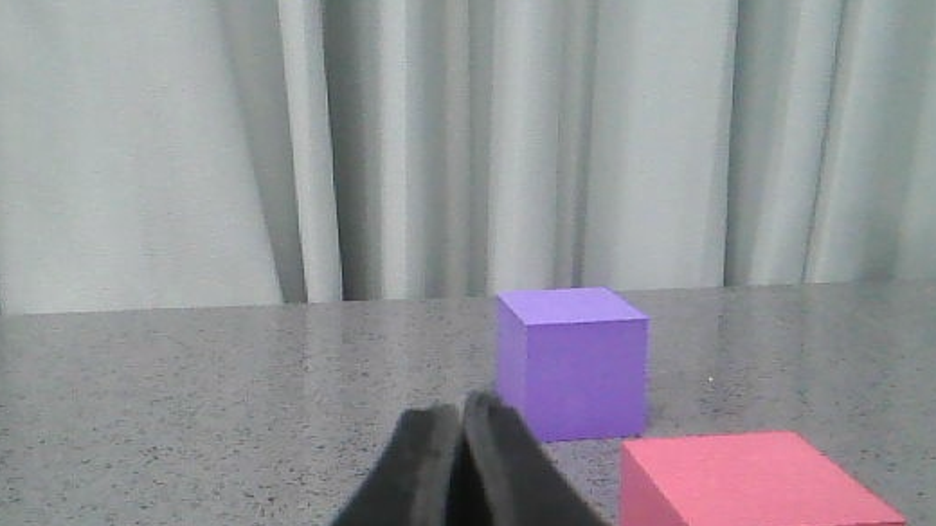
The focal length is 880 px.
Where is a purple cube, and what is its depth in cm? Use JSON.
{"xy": [569, 344], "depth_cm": 41.5}
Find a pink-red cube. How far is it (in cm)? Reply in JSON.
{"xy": [749, 517], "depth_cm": 23.9}
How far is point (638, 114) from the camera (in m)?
0.688
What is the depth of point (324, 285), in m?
0.677
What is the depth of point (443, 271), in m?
0.719
